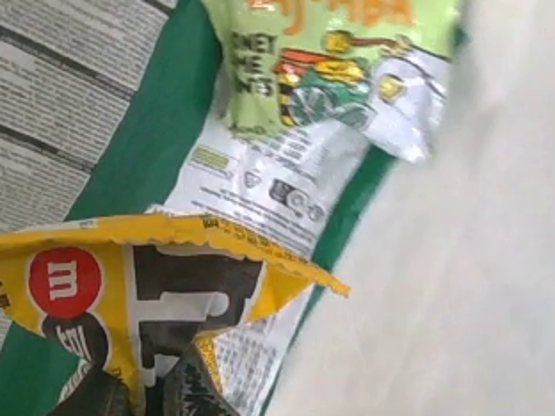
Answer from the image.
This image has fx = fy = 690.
Is point (529, 269) less than 0.5 m out from the lens? Reply YES or NO.

YES

What depth would a depth sensor at the camera report for point (514, 294)? In m, please. Answer in a sentence.

Measured from the camera, point (514, 294) is 0.286 m away.

please estimate depth for point (8, 400)
In m, please. Answer in a sentence.

The range from the camera to point (8, 400) is 0.278 m.

Camera-to-point (443, 223) range? In m, please. Answer in a sentence.

In this image, the depth of point (443, 223) is roughly 0.282 m.

Give me the depth of point (511, 160). In m, please. Answer in a sentence.

Point (511, 160) has a depth from the camera of 0.278 m.

Please determine how far apart point (529, 269) and point (443, 223) are. In m, please. Answer in a sentence.

The actual distance between point (529, 269) and point (443, 223) is close to 0.038 m.

